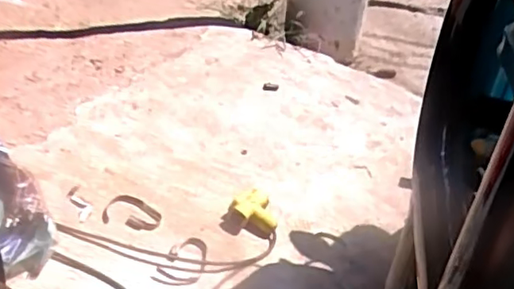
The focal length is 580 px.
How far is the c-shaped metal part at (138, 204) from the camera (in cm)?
103.2
